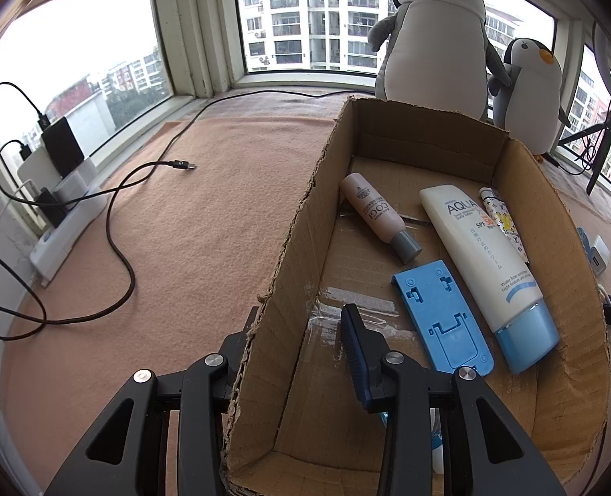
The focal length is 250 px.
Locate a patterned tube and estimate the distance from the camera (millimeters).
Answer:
(502, 222), 148 millimeters

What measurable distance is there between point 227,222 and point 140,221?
94 mm

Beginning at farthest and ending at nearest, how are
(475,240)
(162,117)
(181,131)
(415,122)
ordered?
1. (162,117)
2. (181,131)
3. (415,122)
4. (475,240)

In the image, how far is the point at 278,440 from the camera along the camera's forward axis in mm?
90

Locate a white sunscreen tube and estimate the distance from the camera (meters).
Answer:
(485, 271), 0.112 meters

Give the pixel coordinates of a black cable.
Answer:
[148,175]

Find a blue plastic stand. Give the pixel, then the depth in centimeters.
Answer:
(443,315), 11.7 centimeters

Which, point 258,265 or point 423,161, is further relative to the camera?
point 423,161

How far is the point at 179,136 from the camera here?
0.983ft

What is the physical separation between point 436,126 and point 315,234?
165mm

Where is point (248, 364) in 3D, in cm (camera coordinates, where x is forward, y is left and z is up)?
(6.2, 1.6, -3.3)

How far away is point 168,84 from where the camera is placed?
14.03 inches

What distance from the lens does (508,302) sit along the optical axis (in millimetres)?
97

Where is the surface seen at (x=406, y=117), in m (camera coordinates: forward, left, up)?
(0.185, -0.090, 0.116)

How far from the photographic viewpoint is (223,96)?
0.404m

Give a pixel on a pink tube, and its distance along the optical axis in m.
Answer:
(379,215), 0.150 m

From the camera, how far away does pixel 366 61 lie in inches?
14.05

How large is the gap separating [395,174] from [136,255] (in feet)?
0.764

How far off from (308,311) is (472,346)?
0.307 feet

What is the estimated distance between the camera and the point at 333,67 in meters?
0.387

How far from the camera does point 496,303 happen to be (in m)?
0.102
